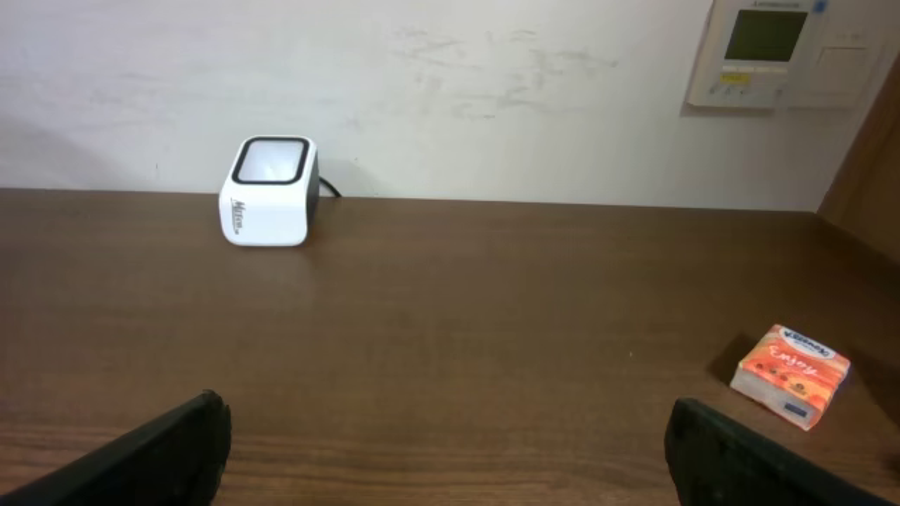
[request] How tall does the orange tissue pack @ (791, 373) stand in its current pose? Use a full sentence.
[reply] The orange tissue pack @ (791, 373) rises 3.1 centimetres from the work surface.
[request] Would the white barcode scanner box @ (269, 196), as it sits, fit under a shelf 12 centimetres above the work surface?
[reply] yes
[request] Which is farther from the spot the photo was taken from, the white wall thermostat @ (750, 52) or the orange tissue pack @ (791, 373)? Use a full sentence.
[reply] Of the pair the white wall thermostat @ (750, 52) and the orange tissue pack @ (791, 373), the one farther out is the white wall thermostat.
